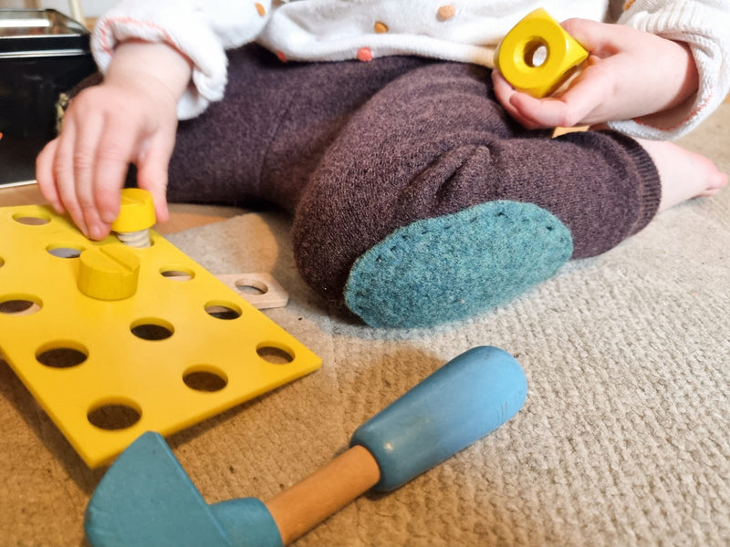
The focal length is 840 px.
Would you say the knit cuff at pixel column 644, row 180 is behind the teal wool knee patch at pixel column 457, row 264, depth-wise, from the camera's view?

Yep

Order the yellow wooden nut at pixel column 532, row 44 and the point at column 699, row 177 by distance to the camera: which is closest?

The yellow wooden nut at pixel column 532, row 44

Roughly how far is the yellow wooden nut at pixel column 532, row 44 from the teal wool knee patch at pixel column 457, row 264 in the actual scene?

0.168 m

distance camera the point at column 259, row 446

0.408 m

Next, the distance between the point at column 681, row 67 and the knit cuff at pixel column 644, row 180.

0.076 m

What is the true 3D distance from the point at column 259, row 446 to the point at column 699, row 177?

0.431 m

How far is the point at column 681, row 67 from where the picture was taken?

0.541 m

